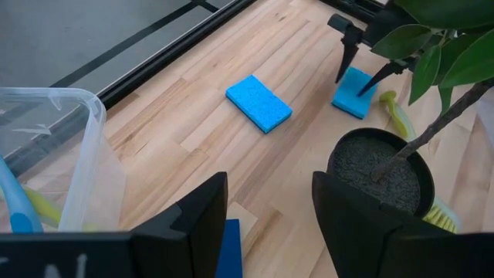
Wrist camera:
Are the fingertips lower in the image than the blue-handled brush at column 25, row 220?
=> no
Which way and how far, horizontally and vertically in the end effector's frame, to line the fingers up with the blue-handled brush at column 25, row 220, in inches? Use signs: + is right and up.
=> [-8.9, -3.8]
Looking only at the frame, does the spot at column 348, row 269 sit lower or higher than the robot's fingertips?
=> lower
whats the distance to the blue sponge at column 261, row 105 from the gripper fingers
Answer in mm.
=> 320
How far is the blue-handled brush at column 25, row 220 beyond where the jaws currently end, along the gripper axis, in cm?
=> 10.0
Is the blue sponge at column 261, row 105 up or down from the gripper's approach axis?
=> down
